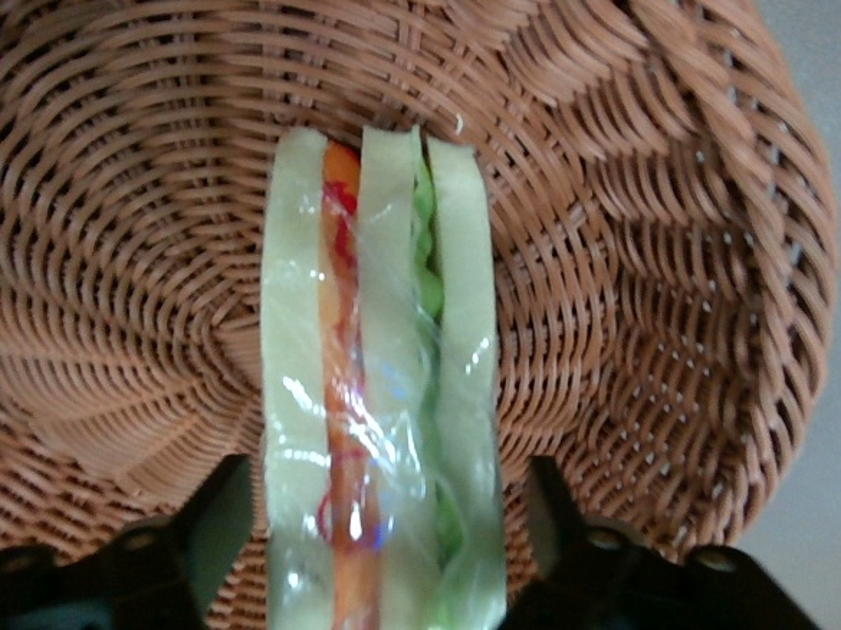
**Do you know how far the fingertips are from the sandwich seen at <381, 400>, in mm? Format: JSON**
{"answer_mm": 59}

